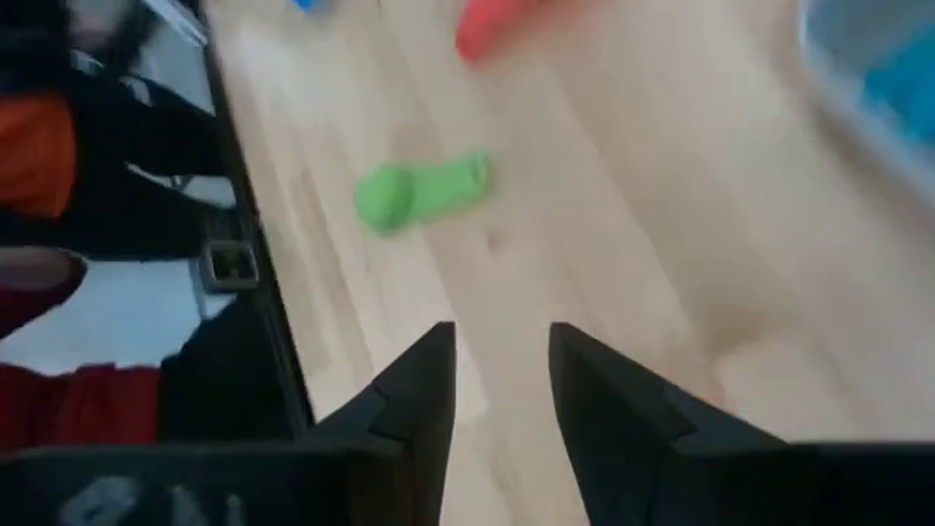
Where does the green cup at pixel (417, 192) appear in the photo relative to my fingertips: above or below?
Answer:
above
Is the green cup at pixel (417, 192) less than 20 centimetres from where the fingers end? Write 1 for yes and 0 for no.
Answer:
0
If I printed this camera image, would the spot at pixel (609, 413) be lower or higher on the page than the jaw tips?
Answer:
lower
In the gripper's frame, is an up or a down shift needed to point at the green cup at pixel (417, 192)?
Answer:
down
